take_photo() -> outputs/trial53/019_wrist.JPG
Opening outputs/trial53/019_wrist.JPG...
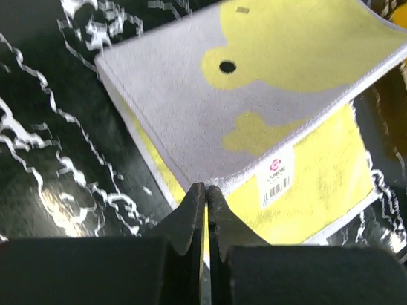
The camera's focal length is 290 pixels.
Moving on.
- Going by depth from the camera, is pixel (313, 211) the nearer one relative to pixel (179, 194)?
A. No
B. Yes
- A.
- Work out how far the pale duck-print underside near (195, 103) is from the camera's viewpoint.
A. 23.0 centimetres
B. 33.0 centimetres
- A.
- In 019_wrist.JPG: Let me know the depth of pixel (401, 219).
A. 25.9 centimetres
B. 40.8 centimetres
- B.
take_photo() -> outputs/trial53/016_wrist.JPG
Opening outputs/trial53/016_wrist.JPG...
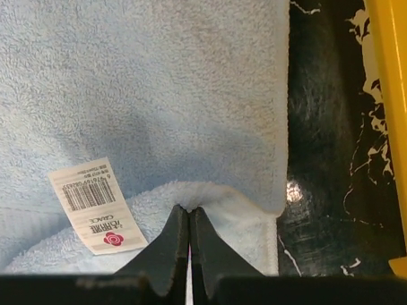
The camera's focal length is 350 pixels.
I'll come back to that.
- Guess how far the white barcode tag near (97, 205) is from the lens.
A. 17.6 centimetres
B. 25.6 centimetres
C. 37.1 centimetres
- A.
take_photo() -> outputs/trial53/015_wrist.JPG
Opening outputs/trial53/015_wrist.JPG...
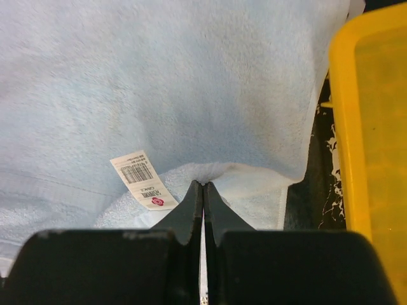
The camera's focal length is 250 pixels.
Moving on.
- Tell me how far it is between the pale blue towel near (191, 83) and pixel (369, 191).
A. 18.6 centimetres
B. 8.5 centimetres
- A.
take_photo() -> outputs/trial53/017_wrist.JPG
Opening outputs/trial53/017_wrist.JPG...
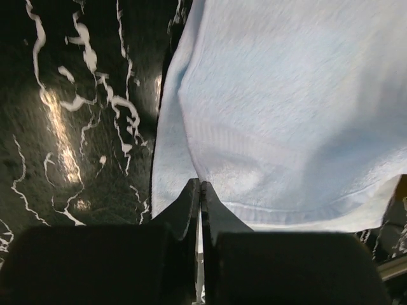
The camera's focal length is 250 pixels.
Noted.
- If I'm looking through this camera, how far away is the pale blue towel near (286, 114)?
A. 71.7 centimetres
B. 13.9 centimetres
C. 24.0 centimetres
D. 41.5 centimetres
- C.
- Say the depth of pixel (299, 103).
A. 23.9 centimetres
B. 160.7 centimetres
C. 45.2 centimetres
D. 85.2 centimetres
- A.
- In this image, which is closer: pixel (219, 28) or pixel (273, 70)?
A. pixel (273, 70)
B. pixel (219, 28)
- B.
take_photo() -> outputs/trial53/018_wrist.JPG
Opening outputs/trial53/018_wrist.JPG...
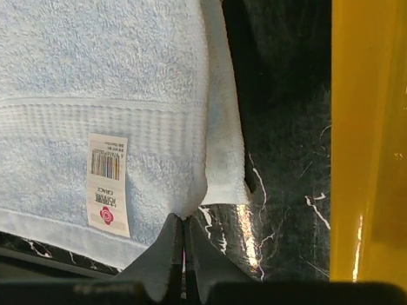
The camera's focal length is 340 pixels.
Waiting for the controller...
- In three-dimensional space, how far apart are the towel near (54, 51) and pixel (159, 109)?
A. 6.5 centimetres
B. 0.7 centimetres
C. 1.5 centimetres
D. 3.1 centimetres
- A.
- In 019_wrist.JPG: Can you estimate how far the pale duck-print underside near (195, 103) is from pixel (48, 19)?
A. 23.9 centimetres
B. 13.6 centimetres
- B.
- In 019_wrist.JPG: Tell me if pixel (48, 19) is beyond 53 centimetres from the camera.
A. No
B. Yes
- A.
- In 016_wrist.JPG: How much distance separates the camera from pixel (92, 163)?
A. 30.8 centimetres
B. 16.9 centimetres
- B.
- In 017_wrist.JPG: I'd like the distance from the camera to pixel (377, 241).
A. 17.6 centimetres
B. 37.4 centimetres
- B.
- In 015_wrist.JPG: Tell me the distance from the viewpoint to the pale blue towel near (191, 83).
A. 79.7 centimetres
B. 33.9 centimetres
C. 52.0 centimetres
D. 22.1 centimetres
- D.
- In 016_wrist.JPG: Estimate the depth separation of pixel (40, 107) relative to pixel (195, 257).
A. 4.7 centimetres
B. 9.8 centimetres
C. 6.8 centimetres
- C.
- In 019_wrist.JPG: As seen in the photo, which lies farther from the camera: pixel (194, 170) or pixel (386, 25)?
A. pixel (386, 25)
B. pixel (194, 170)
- A.
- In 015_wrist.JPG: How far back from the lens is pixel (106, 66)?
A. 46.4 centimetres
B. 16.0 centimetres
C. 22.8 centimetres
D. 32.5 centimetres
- C.
